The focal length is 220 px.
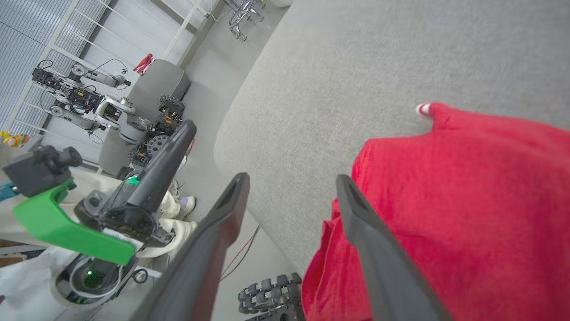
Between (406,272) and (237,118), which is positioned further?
(237,118)

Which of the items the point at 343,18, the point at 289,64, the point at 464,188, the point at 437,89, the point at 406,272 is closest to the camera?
the point at 406,272

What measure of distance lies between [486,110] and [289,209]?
0.656 feet

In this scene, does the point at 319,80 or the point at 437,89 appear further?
the point at 319,80

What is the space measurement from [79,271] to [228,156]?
0.251 metres

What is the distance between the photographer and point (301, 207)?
24.8 centimetres

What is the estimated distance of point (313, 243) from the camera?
0.736 ft

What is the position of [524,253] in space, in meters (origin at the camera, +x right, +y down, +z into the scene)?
(0.134, 0.053, 0.114)

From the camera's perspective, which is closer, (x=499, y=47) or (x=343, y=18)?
(x=499, y=47)

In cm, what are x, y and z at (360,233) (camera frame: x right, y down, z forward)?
(2.7, 2.6, 7.8)

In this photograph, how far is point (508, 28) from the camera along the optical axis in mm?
154

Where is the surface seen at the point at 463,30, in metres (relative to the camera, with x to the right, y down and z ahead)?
(0.152, -0.109, 0.177)

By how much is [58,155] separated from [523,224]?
33.9 centimetres

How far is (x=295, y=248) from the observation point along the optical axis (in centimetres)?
24.2

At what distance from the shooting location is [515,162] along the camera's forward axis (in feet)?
0.415

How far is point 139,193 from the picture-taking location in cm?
18.8

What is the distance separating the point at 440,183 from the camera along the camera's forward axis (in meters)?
0.151

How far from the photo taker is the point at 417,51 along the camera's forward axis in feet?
0.659

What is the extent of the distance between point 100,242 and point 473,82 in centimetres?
31.4

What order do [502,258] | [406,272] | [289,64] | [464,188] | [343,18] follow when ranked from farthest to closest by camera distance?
[289,64] > [343,18] > [464,188] > [502,258] > [406,272]

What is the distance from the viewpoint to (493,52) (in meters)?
0.157

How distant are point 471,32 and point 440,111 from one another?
77 mm

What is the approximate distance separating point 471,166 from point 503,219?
1.40 inches
